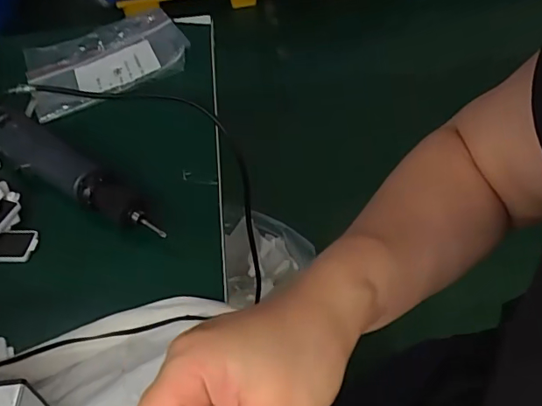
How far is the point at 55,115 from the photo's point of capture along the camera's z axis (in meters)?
0.555

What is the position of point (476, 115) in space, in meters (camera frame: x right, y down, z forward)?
(0.141, -0.060, 0.345)

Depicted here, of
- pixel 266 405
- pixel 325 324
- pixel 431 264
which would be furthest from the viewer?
pixel 431 264

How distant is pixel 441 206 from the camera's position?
304 mm

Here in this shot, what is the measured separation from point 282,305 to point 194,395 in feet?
0.182

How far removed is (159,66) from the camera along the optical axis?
0.575 m

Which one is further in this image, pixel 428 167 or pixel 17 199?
pixel 17 199

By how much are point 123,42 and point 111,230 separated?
325mm

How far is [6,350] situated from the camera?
0.351 m

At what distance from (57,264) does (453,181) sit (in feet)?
1.063

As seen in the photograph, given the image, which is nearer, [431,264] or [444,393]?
[431,264]

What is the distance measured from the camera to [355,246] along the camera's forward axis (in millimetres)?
270

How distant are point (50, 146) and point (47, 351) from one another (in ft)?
0.698

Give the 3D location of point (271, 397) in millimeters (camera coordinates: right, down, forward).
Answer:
(0, 82, 205)

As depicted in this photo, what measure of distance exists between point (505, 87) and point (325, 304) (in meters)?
0.199

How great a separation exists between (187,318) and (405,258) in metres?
0.165

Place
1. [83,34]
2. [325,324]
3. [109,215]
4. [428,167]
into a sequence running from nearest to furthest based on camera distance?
[325,324] → [428,167] → [109,215] → [83,34]

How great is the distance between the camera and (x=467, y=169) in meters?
0.327

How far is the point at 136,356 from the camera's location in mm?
349

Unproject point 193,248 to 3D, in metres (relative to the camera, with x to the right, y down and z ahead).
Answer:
(-0.084, 0.049, 0.523)

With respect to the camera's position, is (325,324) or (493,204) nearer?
(325,324)

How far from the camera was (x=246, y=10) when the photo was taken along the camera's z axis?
2263 mm

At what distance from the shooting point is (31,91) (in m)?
0.551
